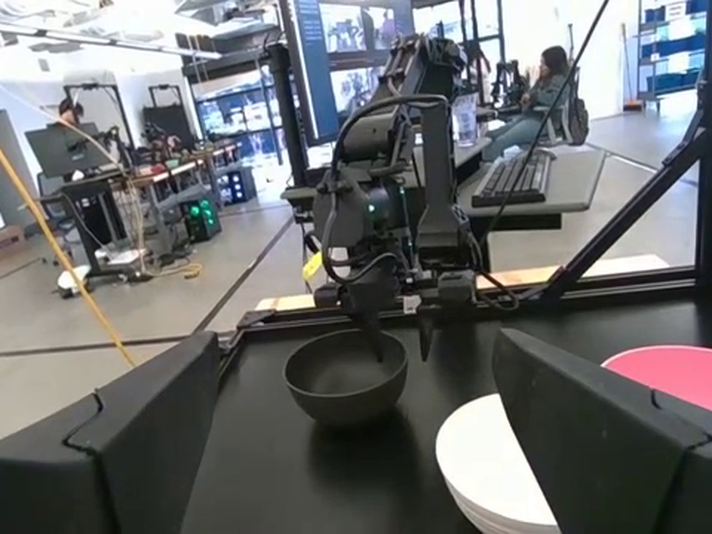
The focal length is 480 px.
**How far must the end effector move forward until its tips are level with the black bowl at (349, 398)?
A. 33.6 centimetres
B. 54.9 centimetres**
A

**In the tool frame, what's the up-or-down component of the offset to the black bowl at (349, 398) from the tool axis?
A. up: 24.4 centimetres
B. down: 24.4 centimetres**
B

